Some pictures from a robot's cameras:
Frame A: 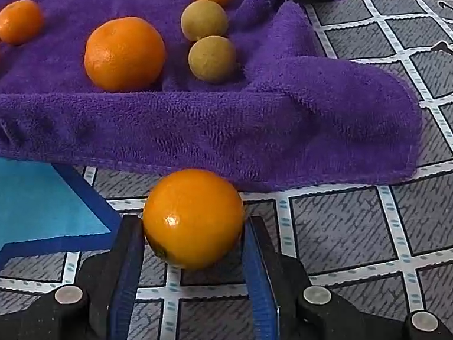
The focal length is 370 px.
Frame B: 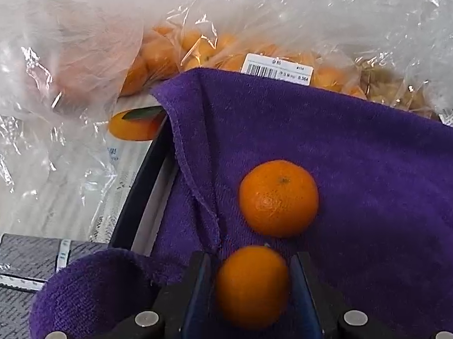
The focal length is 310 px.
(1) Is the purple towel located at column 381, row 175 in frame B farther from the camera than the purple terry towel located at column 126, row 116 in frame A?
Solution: yes
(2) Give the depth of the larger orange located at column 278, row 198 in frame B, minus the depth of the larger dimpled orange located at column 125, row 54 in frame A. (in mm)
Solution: -25 mm
